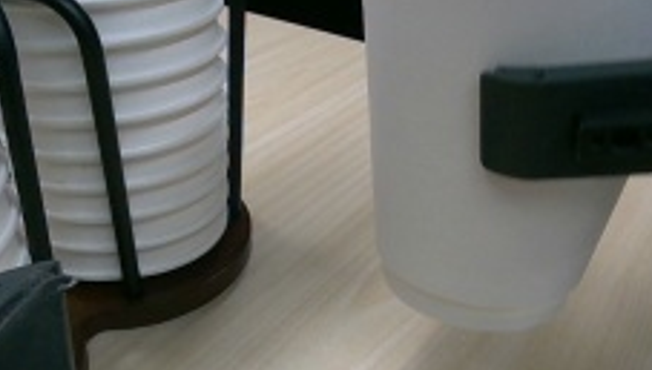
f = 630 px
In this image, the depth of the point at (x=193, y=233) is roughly 24.4 cm.
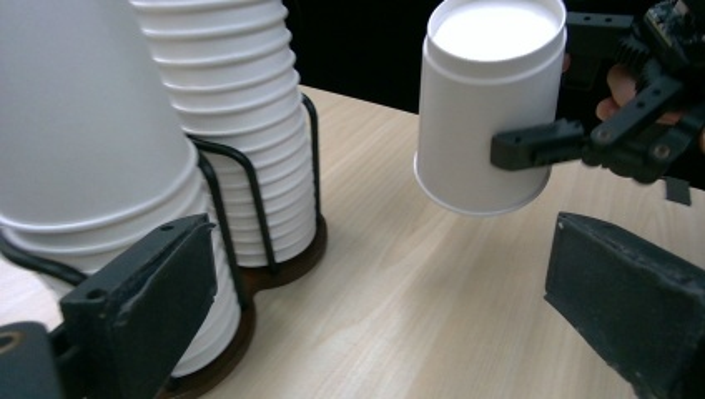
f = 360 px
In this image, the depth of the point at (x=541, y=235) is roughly 33.5 cm.
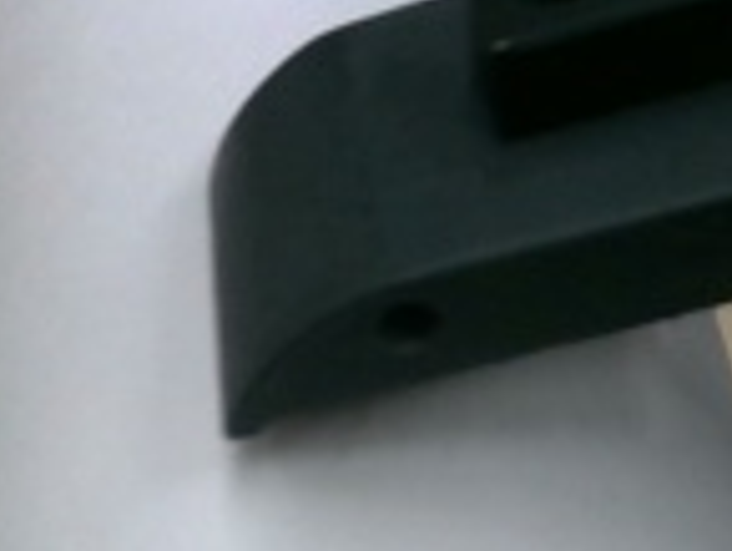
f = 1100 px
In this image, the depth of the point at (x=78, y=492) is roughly 6.6 cm.
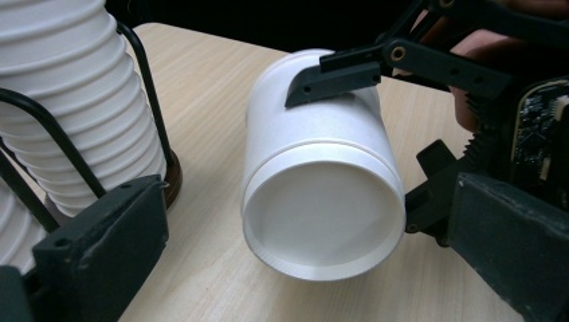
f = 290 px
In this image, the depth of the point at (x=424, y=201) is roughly 14.6 cm.
